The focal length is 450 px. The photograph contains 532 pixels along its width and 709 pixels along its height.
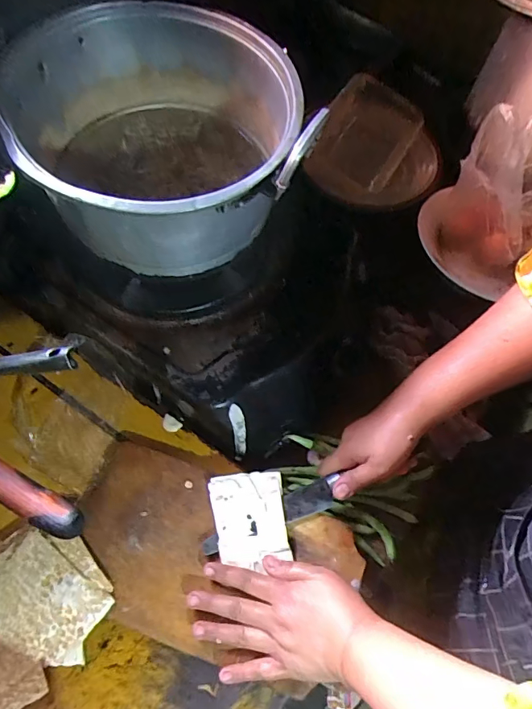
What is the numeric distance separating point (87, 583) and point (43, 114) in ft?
1.47

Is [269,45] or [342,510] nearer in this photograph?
[269,45]

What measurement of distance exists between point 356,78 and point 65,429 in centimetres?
57.4

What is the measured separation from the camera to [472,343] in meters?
0.40

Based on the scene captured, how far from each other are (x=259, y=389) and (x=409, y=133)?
1.483 ft

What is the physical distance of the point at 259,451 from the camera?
493mm

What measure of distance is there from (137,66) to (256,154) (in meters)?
0.14

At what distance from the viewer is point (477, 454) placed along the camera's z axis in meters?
0.57

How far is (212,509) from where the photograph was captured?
0.44 metres

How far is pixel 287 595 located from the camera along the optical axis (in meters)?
0.39

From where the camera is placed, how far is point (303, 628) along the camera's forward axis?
36.9 cm

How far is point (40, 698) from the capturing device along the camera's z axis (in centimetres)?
38.6

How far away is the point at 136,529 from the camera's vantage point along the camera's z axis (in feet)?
1.41

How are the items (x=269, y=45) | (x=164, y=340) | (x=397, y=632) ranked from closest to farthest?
1. (x=397, y=632)
2. (x=269, y=45)
3. (x=164, y=340)

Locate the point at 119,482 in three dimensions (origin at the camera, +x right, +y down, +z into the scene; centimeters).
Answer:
(-14.8, 13.0, 45.3)

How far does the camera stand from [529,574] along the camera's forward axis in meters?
0.39

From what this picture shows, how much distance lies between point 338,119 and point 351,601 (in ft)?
1.96

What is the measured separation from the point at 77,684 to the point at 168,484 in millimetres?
188

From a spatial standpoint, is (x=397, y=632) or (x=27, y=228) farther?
(x=27, y=228)

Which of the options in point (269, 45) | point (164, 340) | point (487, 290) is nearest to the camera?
point (269, 45)

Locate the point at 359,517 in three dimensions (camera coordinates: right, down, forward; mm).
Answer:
(100, 174, 477)

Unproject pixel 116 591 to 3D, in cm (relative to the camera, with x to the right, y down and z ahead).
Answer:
(-13.8, 21.9, 41.0)

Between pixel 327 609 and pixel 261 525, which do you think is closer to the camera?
pixel 327 609
